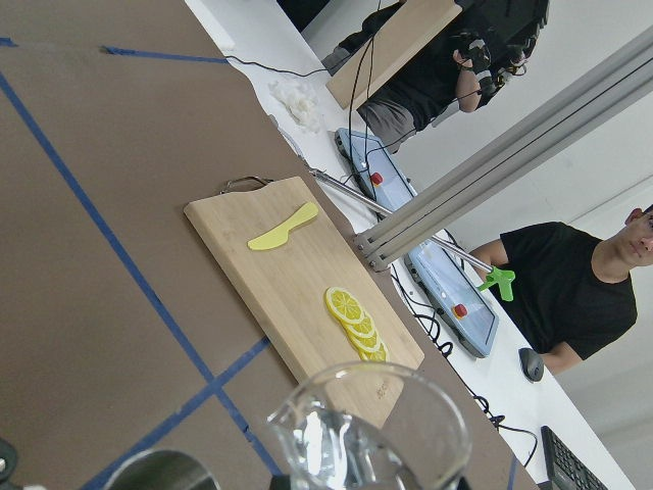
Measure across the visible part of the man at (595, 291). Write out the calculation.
Physical size ≈ 42.2 cm
Edge pixels: (558, 223), (620, 335)
Size in pixels = √((620 - 558)² + (335 - 223)²) = 128 px
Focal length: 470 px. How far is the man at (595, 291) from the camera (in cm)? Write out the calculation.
Distance = focal length × physical size / size in pixels = 470 × 42.2 / 128 = 155.0 cm
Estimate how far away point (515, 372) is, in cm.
120.9
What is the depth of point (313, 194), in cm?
73.6
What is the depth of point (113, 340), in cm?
38.7
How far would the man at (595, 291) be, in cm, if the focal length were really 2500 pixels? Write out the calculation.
Distance = focal length × physical size / size in pixels = 2500 × 42.2 / 128 = 824.2 cm
